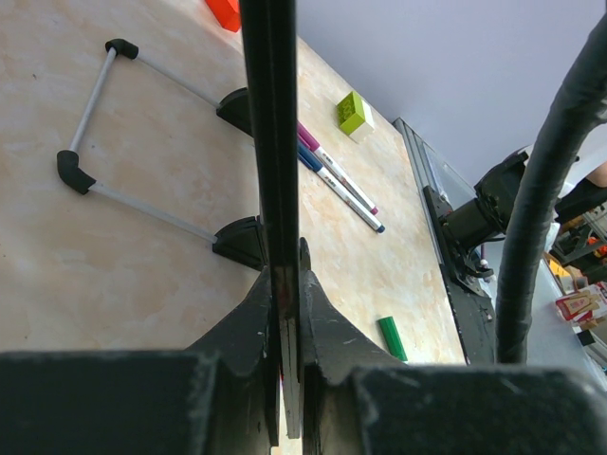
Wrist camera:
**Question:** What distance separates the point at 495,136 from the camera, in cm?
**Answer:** 88.0 cm

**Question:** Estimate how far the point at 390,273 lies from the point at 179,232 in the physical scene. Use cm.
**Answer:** 25.1 cm

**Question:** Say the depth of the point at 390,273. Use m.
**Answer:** 0.433 m

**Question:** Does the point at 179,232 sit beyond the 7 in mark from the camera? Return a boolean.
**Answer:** True

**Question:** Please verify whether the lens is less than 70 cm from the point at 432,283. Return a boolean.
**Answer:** True

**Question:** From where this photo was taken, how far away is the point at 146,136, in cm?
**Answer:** 27.8 cm

